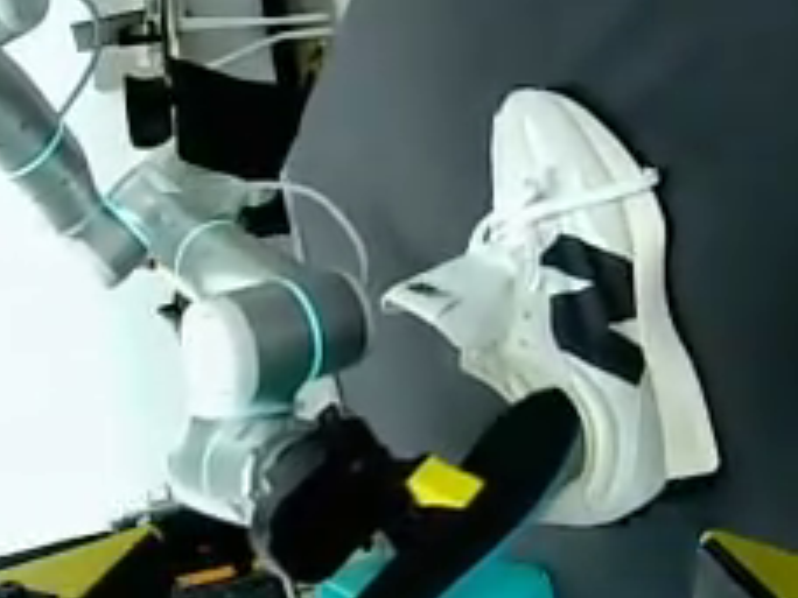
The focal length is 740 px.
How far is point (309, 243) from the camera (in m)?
1.256
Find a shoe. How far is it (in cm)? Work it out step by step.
Location: (554, 302)
Edge pixels: (495, 207), (697, 475)
Apparent span = √((697 − 495)² + (475 − 207)²) = 336 px
Real span ≈ 21.0 cm
Distance from the camera = focal length × real span ÷ apparent span = 740 × 21.0 ÷ 336 = 46.2 cm
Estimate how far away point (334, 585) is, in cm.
82.4
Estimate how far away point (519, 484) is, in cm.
39.9
